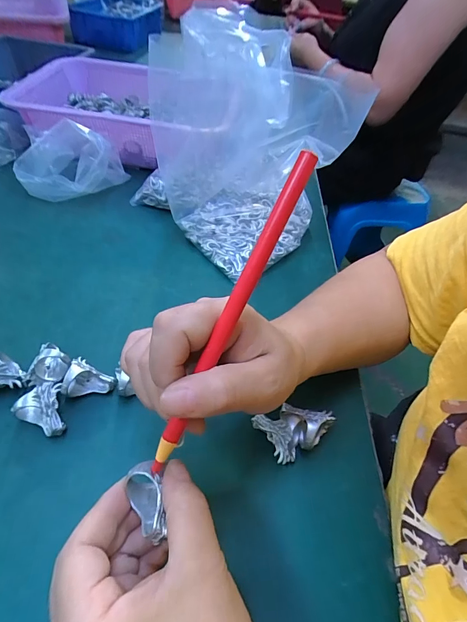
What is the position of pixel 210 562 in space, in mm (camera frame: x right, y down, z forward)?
(-10, 108, 150)

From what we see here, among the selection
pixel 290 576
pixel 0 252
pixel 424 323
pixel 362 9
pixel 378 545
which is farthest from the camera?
pixel 362 9

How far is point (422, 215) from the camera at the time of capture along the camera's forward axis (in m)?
1.024

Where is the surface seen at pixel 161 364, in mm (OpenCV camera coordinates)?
(-33, 25, 161)

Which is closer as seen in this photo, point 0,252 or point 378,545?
point 378,545

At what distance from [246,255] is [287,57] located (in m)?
0.194

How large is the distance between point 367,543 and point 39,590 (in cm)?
20.3

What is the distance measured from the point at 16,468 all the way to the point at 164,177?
1.133ft

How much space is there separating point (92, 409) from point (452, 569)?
0.247 m

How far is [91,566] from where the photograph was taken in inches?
5.75

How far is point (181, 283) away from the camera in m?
0.375

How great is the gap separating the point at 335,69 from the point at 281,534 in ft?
2.637

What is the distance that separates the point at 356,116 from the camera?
0.312m

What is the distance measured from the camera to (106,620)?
13.0 centimetres

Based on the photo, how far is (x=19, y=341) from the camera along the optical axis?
1.017 ft

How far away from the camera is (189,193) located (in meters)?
0.447

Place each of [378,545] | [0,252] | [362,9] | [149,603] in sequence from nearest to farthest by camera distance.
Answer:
[149,603] < [378,545] < [0,252] < [362,9]

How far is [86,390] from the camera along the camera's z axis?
27.9 centimetres

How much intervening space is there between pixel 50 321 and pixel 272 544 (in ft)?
0.875

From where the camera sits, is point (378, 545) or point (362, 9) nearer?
point (378, 545)

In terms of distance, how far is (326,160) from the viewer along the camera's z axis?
341 mm

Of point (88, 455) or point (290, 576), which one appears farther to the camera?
point (88, 455)

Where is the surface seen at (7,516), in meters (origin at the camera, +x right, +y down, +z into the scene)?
(-0.144, 0.132, 0.222)
